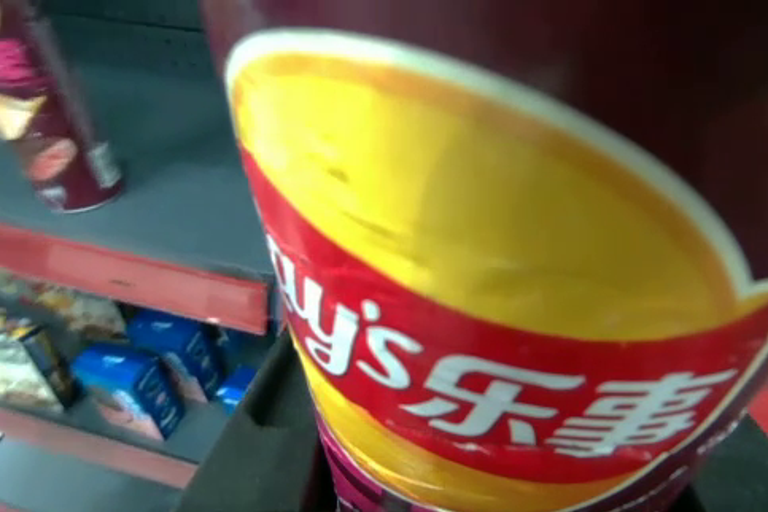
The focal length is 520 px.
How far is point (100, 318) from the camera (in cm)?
81.9
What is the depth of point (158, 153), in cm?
52.5
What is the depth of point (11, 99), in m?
0.37
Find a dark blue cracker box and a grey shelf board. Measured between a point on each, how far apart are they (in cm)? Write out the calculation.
Dark blue cracker box: at (118, 372), depth ≈ 66.5 cm
Grey shelf board: at (182, 220), depth ≈ 45.5 cm
Offset in the image plane ≈ 25.2 cm
Depth offset = 66.5 − 45.5 = 21.0 cm
Straight-line distance = √(offset in the image plane² + depth offset²) = √(25.2² + 21.0²) = 32.8 cm
